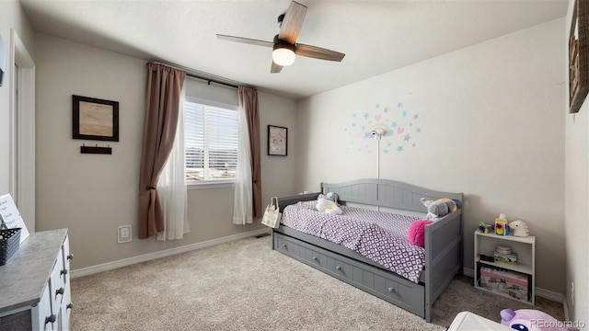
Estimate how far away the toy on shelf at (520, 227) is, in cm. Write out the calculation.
Edges: (509, 228), (528, 228)
Real size ≈ 17.1 cm
Size in pixels = 528 - 509 = 19 px
Focal length ≈ 240 px
Distance = focal length * real size / size in pixels = 240 * 17.1 / 19 = 216.0 cm
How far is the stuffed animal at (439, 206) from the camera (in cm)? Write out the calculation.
Edges: (421, 203), (458, 203)
Real size ≈ 34.7 cm
Size in pixels = 458 - 421 = 37 px
Distance = focal length * real size / size in pixels = 240 * 34.7 / 37 = 225.1 cm
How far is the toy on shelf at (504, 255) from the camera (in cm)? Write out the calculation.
Edges: (493, 254), (517, 254)
Real size ≈ 22.1 cm
Size in pixels = 517 - 493 = 24 px
Distance = focal length * real size / size in pixels = 240 * 22.1 / 24 = 221.0 cm
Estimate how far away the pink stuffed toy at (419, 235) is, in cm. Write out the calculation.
Edges: (426, 218), (417, 246)
Real size ≈ 24.0 cm
Size in pixels = sqrt((426 - 417)^2 + (246 - 218)^2) = 29 px
Distance = focal length * real size / size in pixels = 240 * 24.0 / 29 = 198.6 cm
